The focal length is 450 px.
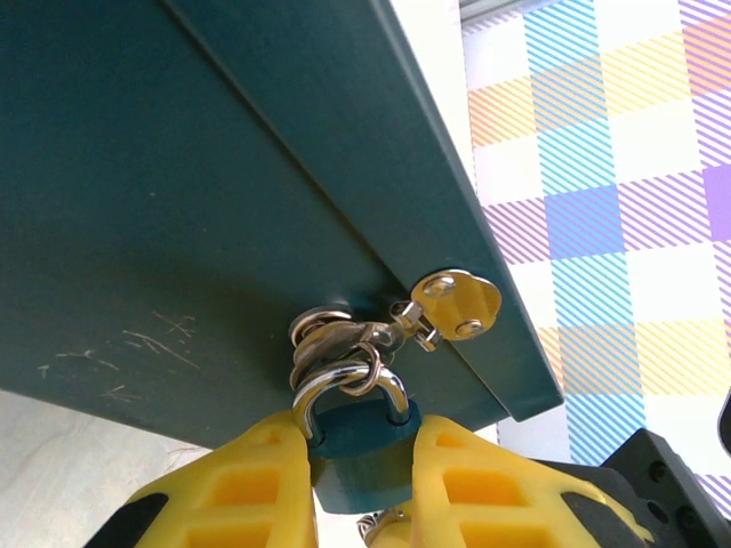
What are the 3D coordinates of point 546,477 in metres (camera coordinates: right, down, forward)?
(0.028, 0.030, 0.067)

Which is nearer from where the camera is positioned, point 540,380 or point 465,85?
point 540,380

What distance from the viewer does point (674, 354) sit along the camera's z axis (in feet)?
1.723

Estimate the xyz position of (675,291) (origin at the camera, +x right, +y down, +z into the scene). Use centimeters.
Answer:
(37.7, 1.9, 52.8)

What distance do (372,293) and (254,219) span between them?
0.025m

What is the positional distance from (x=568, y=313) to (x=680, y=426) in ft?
0.576

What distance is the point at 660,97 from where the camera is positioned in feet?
1.791

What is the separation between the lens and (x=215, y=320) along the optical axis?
77 mm

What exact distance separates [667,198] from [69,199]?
0.638 m

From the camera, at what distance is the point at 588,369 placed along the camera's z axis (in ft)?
1.867

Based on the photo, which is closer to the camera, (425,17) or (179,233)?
(179,233)

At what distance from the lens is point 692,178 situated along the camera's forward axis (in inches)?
20.70

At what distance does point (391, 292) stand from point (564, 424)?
0.599 m

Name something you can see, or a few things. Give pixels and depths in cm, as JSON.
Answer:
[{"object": "hasp", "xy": [457, 303], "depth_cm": 7.3}]

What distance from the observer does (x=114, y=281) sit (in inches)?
2.59

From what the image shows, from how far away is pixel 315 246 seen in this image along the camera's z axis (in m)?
0.065

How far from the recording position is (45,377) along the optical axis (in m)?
0.083

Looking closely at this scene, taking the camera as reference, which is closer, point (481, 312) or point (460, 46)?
point (481, 312)
